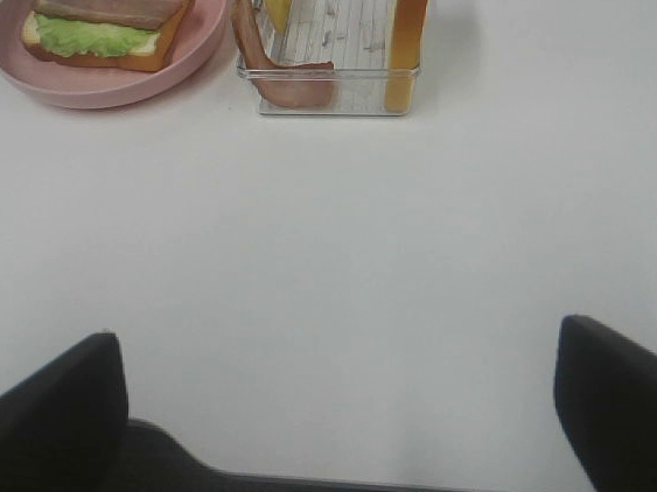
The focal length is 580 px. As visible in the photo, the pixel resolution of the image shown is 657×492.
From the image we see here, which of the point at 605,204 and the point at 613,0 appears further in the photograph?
the point at 613,0

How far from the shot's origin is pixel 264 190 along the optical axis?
0.410 meters

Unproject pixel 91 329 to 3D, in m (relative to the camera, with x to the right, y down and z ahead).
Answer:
(-0.145, 0.051, 0.363)

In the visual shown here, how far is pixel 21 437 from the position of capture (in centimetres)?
8.5

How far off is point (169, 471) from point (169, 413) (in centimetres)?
3.0

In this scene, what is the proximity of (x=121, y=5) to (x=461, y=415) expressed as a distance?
1.372 ft

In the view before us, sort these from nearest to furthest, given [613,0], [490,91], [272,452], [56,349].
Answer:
[272,452]
[56,349]
[490,91]
[613,0]

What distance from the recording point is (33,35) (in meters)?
0.477

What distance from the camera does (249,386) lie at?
33.8 cm

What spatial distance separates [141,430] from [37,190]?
7.87 inches

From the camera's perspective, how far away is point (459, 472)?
308mm

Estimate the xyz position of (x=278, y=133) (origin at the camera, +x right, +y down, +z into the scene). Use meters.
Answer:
(-0.038, -0.085, 0.437)

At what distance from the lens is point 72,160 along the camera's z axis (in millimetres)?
436

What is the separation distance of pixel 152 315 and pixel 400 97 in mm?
227

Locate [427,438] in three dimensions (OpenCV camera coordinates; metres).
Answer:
(0.053, 0.102, 0.317)

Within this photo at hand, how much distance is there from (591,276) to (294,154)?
0.214 metres

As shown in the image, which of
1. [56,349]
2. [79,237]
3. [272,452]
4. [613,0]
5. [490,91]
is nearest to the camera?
[272,452]

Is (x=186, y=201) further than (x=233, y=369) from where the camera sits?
Yes

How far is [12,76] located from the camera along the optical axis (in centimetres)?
44.7

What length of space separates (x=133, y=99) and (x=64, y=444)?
393 mm

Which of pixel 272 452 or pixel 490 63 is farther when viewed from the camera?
pixel 490 63

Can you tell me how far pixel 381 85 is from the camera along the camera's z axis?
41.0 cm

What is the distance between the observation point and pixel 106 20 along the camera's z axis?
1.576ft
